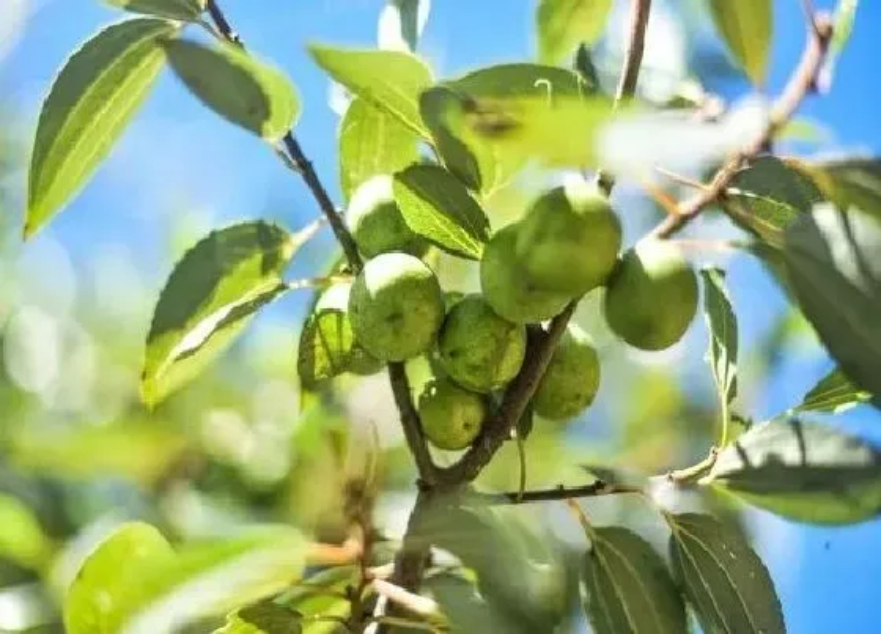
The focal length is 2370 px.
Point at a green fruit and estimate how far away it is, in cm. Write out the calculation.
Position in the image: (570, 239)
Opposite edges: (551, 290), (589, 184)
Size in the image = sqrt((589 - 551)**2 + (290 - 184)**2) = 113 px
Physical size ~ 2.1 cm
Distance from the camera = focal length * physical size / size in the image = 2370 * 2.1 / 113 = 44.0 cm
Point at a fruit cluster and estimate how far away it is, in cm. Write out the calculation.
Position in the image: (505, 302)
Opposite edges: (317, 309), (694, 287)
Size in the image = sqrt((694 - 317)**2 + (309 - 287)**2) = 378 px
Physical size ~ 7.6 cm
Distance from the camera = focal length * physical size / size in the image = 2370 * 7.6 / 378 = 47.7 cm
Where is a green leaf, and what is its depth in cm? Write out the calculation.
Position in the image: (90, 110)
Opposite edges: (24, 233), (147, 18)
Size in the image = sqrt((147 - 24)**2 + (233 - 18)**2) = 248 px
Physical size ~ 5.3 cm
Distance from the camera = focal length * physical size / size in the image = 2370 * 5.3 / 248 = 50.6 cm
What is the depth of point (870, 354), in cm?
41.7
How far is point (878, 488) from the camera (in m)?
0.440
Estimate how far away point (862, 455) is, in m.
0.441
